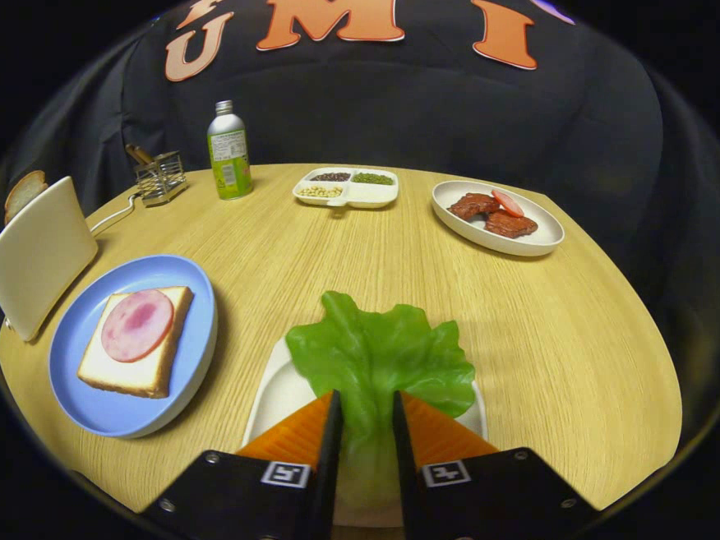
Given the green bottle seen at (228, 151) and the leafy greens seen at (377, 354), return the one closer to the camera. the leafy greens
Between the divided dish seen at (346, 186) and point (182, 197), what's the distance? 33.3 centimetres
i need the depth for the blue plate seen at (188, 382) 12.2 centimetres
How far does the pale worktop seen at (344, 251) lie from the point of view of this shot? 28.2 centimetres
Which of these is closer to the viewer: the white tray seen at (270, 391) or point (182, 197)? the white tray seen at (270, 391)
